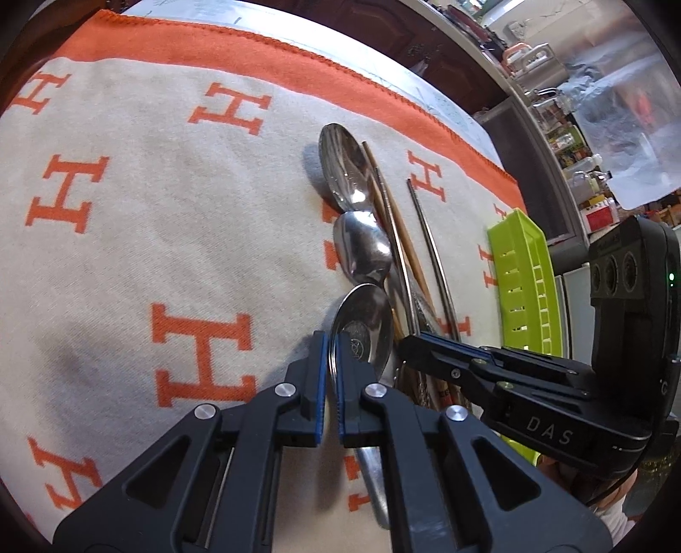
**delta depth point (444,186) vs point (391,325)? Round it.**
9 cm

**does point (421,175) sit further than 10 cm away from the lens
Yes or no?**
yes

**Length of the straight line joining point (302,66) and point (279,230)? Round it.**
17 cm

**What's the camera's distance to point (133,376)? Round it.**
8 cm

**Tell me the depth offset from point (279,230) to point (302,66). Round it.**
5 cm

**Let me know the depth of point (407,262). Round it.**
16 cm

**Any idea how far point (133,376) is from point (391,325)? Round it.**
13 cm

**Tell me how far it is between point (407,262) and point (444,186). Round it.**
12 cm

